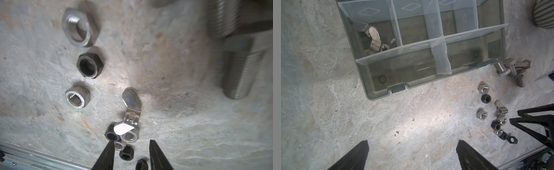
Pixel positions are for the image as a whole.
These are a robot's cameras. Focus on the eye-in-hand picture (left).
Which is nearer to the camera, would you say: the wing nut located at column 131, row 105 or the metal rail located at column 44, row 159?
wing nut
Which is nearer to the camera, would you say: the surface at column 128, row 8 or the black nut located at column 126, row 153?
surface at column 128, row 8
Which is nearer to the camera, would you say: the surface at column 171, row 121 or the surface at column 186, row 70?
surface at column 186, row 70
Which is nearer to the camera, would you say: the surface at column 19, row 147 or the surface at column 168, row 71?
surface at column 168, row 71
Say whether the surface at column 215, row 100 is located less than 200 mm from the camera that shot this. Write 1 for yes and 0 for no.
1
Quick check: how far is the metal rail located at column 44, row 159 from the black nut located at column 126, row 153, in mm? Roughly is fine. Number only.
236
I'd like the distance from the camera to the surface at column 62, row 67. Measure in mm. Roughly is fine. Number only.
106
